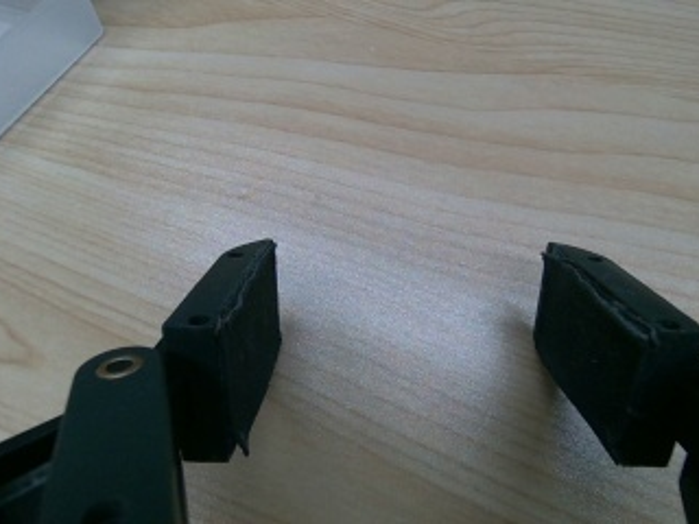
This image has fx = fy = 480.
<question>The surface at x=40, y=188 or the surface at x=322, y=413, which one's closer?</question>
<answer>Weighing the surface at x=322, y=413 against the surface at x=40, y=188 for camera distance, the nearer is the surface at x=322, y=413.</answer>
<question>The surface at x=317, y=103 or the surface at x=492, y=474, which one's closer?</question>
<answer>Weighing the surface at x=492, y=474 against the surface at x=317, y=103 for camera distance, the nearer is the surface at x=492, y=474.</answer>
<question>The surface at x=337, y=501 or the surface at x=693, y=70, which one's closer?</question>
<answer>Weighing the surface at x=693, y=70 against the surface at x=337, y=501 for camera distance, the nearer is the surface at x=337, y=501.</answer>
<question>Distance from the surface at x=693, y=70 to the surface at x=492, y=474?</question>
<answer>The surface at x=492, y=474 and the surface at x=693, y=70 sit about 0.142 meters from each other.</answer>
